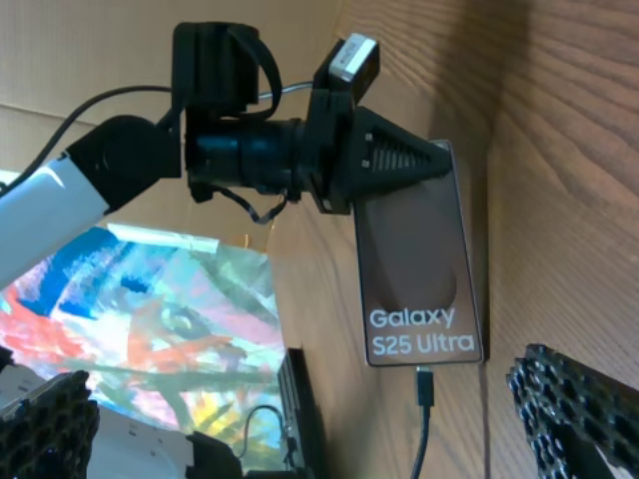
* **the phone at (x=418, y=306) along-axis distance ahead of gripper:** 174 millimetres
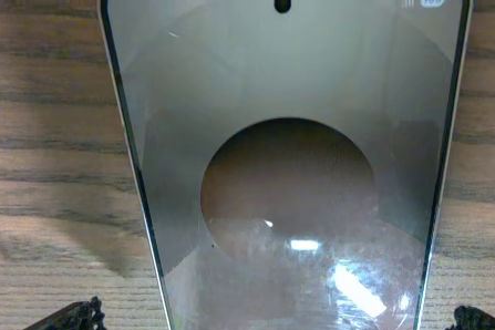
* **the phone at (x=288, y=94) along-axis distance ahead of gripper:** 21 millimetres
